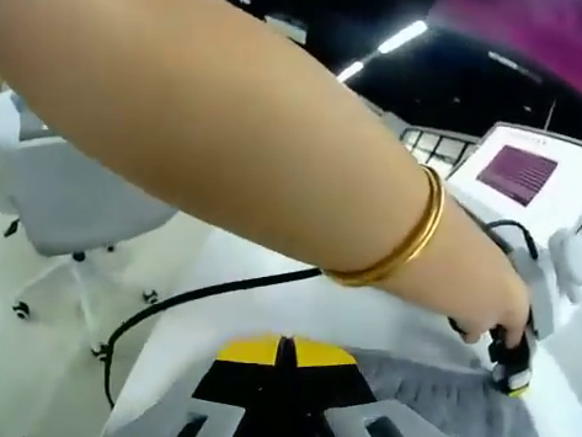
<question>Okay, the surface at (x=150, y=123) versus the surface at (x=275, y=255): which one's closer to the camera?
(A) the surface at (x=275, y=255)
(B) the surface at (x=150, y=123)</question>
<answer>(B)</answer>
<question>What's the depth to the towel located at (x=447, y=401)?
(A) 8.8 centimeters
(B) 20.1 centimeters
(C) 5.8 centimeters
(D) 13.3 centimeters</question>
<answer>(D)</answer>
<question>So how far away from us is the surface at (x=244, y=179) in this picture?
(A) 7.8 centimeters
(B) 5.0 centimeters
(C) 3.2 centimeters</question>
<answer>(A)</answer>
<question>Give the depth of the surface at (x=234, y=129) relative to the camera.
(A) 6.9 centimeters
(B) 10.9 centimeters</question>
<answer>(A)</answer>
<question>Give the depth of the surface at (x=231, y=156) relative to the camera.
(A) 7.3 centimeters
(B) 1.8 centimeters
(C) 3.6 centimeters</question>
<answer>(A)</answer>
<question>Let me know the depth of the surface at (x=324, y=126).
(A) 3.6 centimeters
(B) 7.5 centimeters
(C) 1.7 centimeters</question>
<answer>(B)</answer>
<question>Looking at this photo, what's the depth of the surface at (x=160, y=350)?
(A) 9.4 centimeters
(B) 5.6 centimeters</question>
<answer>(A)</answer>
